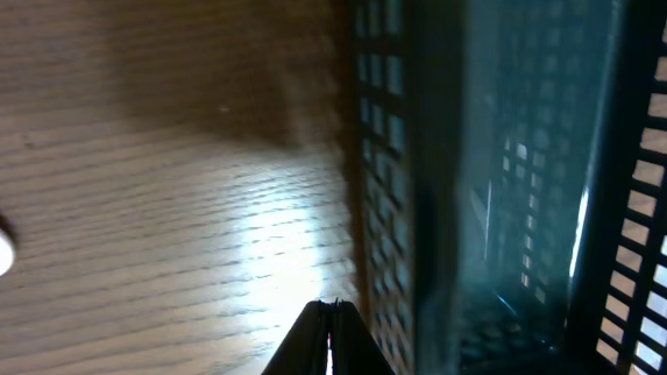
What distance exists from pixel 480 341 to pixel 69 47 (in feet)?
0.655

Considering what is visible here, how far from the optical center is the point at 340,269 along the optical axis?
0.156 m

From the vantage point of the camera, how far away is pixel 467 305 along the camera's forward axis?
0.558 ft

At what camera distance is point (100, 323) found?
0.464 feet

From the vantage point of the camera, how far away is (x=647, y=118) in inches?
5.71

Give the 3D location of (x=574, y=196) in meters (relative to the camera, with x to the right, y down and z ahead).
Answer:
(0.104, 0.004, 0.164)

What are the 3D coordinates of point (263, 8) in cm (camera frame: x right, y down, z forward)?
(-2.2, -5.6, 11.8)

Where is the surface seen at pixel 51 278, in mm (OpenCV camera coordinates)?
(-101, 33, 132)

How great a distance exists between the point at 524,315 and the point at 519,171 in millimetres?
74

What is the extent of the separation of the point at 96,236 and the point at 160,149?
40mm

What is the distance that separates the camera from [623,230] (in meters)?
0.162

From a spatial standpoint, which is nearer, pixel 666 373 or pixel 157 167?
pixel 157 167

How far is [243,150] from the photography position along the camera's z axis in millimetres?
131

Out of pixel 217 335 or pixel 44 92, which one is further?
pixel 217 335

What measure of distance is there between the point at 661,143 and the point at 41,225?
22.6 cm

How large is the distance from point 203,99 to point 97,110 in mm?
33

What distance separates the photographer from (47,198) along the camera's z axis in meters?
0.122

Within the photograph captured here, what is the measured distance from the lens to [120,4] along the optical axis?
0.357 ft

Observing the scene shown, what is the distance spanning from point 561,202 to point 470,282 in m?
0.052

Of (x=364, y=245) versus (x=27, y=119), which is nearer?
(x=27, y=119)

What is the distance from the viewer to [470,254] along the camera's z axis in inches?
6.35
